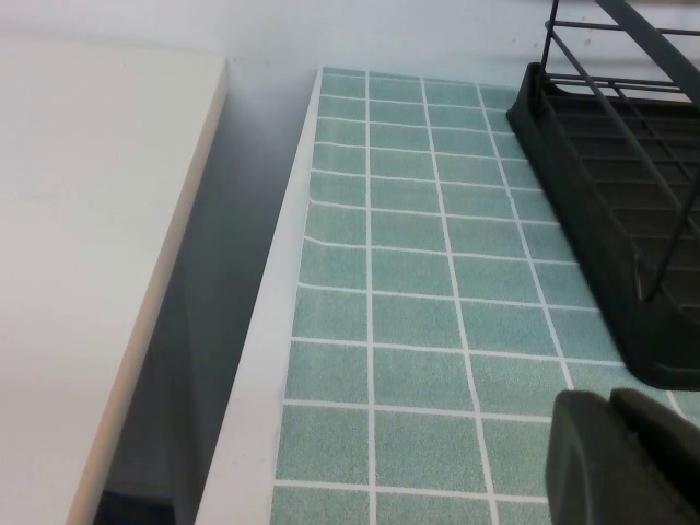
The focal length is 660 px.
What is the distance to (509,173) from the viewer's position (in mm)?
496

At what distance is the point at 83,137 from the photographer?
19.30 inches

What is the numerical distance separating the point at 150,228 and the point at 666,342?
0.299 meters

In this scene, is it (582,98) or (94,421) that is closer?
(94,421)

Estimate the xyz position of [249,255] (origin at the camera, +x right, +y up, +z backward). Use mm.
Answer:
(-117, 15, -760)

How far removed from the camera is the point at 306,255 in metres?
0.388

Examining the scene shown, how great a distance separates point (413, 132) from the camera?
53.5 cm

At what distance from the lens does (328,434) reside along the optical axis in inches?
11.27

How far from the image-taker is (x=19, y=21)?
2.020ft

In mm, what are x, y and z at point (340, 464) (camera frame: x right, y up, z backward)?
(-5, -81, -276)

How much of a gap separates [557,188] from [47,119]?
37.6cm

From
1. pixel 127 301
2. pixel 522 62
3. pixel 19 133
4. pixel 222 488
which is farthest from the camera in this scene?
pixel 522 62

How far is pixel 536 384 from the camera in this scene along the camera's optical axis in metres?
0.324

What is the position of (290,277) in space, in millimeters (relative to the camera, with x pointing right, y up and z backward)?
(-35, -5, -373)

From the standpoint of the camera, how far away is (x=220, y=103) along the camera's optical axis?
59.6 cm

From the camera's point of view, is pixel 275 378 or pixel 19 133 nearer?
pixel 275 378

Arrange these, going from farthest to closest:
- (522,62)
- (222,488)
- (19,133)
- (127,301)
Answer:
(522,62) > (19,133) > (127,301) > (222,488)

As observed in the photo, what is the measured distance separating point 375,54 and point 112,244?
330mm

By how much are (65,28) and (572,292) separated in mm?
513

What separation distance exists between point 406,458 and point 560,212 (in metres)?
0.231

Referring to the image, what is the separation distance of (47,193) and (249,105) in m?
0.267

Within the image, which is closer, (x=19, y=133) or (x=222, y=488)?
(x=222, y=488)

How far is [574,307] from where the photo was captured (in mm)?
375
